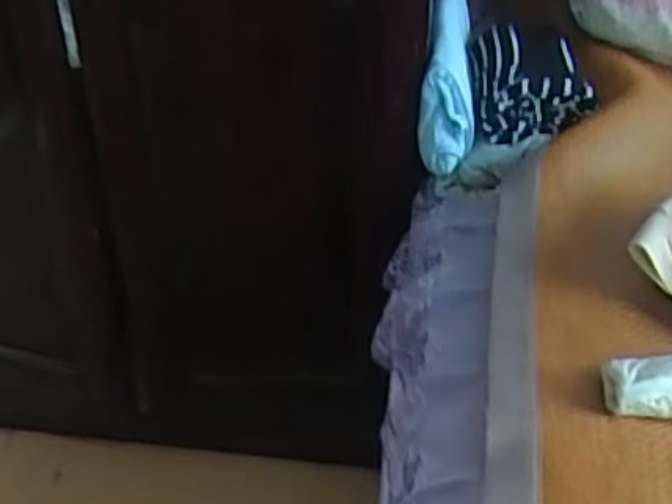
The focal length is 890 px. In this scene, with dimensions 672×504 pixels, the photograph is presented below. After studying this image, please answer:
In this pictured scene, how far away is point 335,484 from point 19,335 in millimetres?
479

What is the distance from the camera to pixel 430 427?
72.2cm

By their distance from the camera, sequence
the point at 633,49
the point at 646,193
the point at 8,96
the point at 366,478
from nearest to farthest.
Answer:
1. the point at 646,193
2. the point at 8,96
3. the point at 633,49
4. the point at 366,478

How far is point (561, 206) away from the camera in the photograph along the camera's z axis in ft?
2.75

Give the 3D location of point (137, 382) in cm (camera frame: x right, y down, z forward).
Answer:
(-27.1, 17.7, 123.9)

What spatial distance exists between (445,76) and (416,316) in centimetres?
25.0

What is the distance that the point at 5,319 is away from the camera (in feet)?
4.00

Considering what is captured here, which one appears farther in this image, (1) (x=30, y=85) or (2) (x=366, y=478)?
(2) (x=366, y=478)

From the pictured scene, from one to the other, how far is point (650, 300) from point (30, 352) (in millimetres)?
838

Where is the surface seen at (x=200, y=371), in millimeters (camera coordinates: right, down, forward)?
(-182, 159, 1214)

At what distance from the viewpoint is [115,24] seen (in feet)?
3.19

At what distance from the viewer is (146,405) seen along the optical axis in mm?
1266

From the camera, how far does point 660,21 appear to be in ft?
3.20

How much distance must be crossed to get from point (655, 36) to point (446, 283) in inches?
16.30

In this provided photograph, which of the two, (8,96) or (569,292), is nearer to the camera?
(569,292)

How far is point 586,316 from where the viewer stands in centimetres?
74.2

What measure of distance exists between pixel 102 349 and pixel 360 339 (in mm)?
350

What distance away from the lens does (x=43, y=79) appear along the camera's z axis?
0.89 m

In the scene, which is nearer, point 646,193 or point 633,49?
point 646,193

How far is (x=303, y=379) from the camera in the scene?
3.947 ft

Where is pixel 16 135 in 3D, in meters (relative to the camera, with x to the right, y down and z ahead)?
(-0.376, -0.138, 1.051)

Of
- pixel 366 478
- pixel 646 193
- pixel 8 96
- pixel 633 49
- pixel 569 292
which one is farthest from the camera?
pixel 366 478

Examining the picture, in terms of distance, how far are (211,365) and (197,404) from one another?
7.5 centimetres
